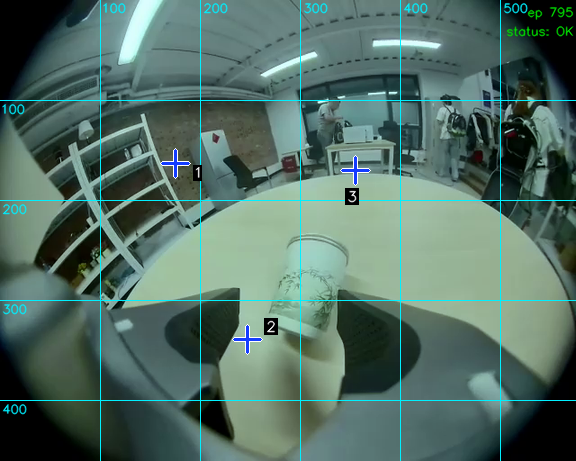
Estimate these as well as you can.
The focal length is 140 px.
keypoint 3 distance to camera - 124.9 in
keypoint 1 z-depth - 79.9 in
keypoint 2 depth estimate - 5.2 in
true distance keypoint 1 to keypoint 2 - 123.0 in
